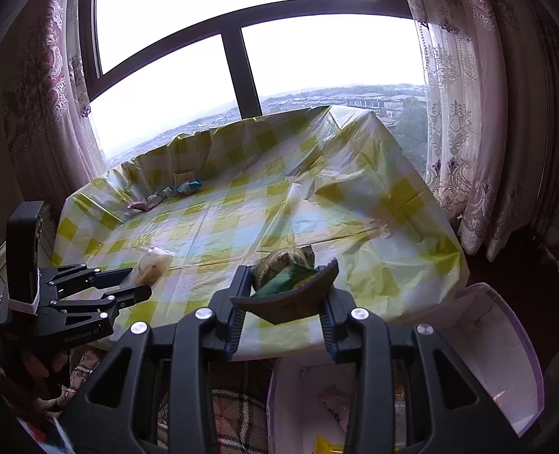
depth reading for point (367,174):
13.7 inches
straight-line distance point (355,55) to point (361,99):
7.3 inches
point (166,190) vs point (333,137) farther:
point (166,190)
point (355,55) distance to camera:
24.7 inches
camera depth of point (151,58):
23.9 inches
estimated depth of point (280,24):
22.6 inches
point (361,99) depth estimate:
28.5 inches
